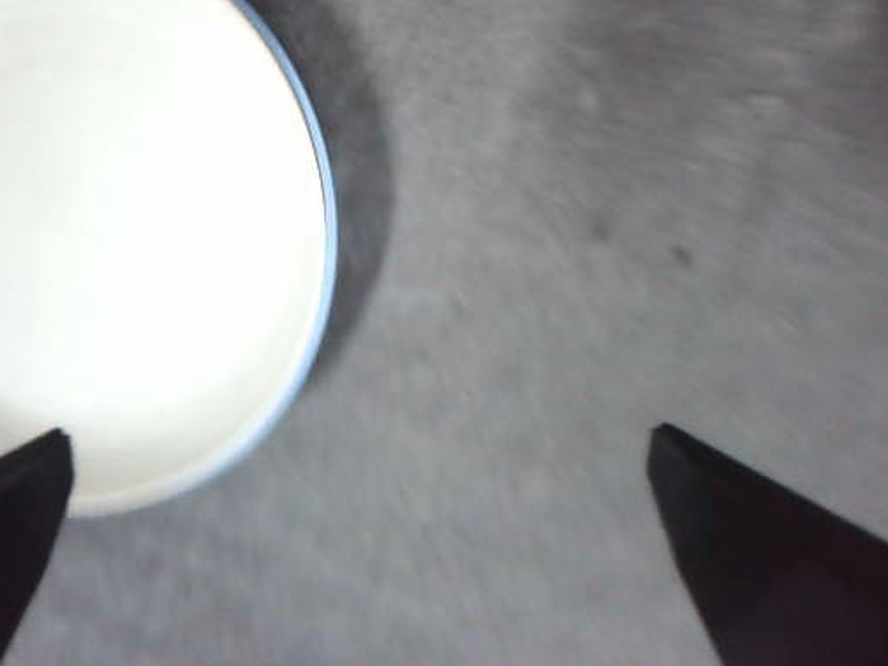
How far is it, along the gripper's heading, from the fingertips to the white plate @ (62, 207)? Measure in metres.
0.175m.
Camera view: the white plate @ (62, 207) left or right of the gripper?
Left.
